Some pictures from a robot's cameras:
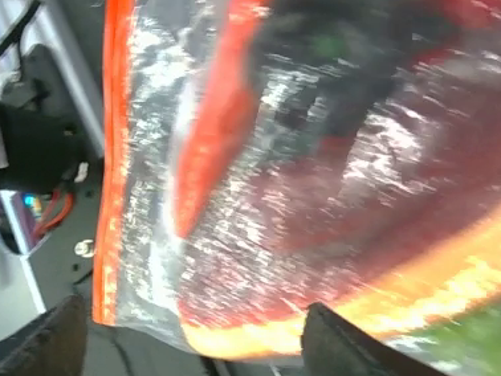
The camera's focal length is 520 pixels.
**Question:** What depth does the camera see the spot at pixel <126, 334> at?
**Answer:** 35.3 cm.

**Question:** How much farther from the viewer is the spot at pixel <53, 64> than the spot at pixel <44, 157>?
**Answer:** 6.3 cm.

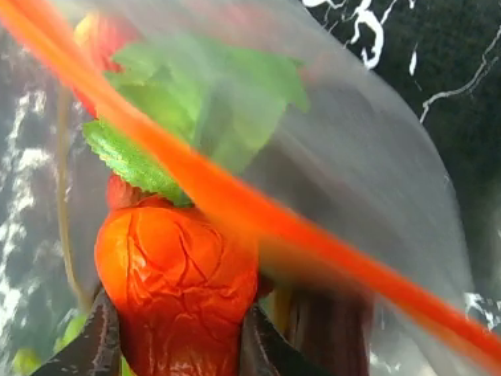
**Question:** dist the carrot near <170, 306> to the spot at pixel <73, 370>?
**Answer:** 3.7 cm.

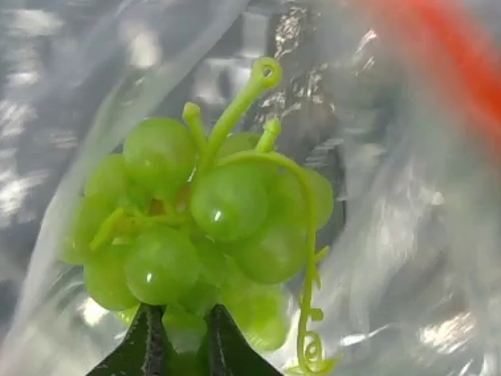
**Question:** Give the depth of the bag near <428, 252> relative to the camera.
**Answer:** 21.5 cm.

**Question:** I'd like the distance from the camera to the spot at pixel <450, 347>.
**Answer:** 21.7 cm.

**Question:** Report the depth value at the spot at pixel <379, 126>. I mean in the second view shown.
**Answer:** 26.8 cm.

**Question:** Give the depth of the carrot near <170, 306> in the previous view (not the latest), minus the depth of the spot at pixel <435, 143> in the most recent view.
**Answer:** -8.6 cm.

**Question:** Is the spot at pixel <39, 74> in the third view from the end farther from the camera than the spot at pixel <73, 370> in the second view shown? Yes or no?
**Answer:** Yes.

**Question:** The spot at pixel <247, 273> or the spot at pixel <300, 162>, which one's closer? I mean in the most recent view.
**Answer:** The spot at pixel <247, 273>.

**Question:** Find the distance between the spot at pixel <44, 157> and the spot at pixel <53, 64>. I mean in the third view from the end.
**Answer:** 10.2 cm.

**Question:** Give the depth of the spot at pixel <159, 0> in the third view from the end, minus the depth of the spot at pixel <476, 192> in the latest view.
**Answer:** 17.5 cm.

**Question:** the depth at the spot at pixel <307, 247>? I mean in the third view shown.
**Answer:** 15.6 cm.

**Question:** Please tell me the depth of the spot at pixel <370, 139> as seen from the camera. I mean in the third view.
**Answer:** 21.9 cm.

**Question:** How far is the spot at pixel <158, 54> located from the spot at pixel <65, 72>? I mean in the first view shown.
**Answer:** 9.5 cm.

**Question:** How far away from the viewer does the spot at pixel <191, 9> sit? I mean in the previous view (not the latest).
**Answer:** 30.5 cm.

